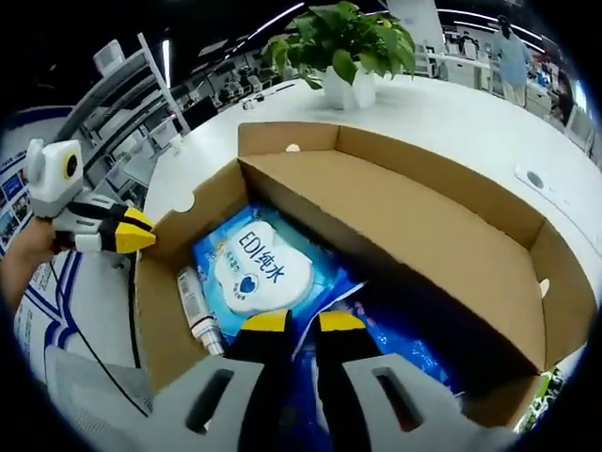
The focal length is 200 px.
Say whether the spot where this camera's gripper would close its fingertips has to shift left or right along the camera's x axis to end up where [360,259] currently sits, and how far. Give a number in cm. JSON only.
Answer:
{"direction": "right", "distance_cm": 2.1}

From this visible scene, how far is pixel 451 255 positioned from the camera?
8.0cm

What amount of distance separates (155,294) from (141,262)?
0.124 feet

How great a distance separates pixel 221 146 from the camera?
564 mm

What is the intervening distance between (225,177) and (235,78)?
6.239 m

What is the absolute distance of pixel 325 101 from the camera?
1.806 ft

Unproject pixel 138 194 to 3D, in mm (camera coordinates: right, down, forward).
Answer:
(-1965, -338, 1776)

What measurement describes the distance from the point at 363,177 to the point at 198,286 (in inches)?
7.87

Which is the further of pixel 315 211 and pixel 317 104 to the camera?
pixel 317 104

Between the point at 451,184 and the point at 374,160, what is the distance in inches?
4.04

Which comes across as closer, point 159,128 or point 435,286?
point 435,286

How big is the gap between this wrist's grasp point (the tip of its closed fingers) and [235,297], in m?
0.065

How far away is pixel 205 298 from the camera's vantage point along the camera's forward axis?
0.568 ft

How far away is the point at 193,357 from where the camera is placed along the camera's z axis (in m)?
0.120

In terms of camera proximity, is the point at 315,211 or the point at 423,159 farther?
the point at 423,159

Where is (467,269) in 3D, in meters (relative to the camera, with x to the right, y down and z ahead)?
(0.081, 0.023, 0.071)

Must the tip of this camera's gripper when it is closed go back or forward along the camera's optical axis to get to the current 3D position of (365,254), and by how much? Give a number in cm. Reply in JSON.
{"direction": "back", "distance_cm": 3.0}

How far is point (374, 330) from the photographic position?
9.5 centimetres

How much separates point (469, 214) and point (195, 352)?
0.281 metres

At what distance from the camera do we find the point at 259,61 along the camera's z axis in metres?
4.451

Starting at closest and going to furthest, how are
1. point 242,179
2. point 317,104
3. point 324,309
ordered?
point 324,309 < point 242,179 < point 317,104

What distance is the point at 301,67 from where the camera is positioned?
36.3 centimetres

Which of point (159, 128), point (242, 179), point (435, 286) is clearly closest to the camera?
point (435, 286)

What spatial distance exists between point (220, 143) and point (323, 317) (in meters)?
0.655

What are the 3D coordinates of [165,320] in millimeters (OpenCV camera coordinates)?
(-119, 86, 127)

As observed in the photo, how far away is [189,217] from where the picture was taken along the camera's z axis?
0.192m

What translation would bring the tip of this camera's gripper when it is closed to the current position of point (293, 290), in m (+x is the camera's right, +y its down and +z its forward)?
(-0.017, -0.009, 0.002)
